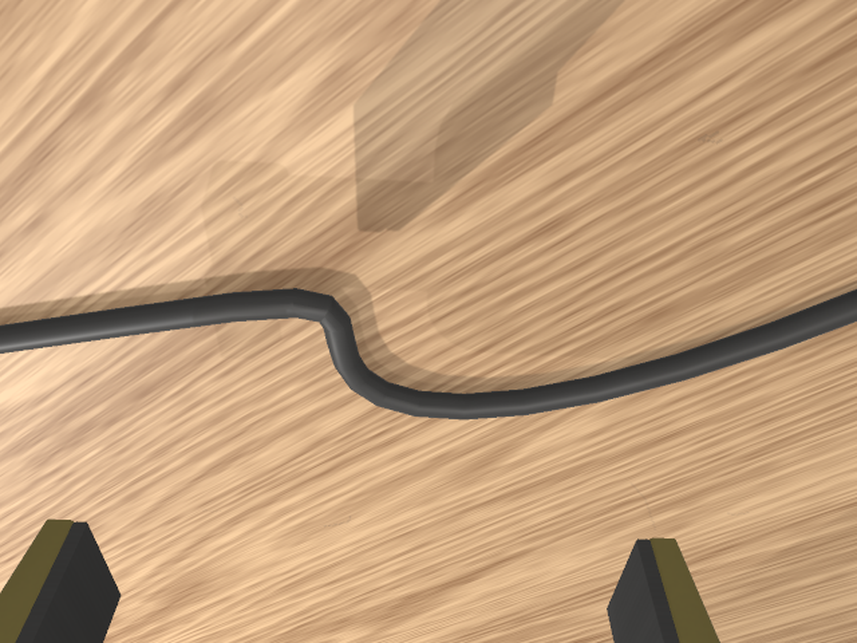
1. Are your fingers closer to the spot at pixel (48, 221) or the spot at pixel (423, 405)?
the spot at pixel (423, 405)
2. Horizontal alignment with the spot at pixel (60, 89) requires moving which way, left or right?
left
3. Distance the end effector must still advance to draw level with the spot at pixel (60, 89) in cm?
approx. 4.8 cm
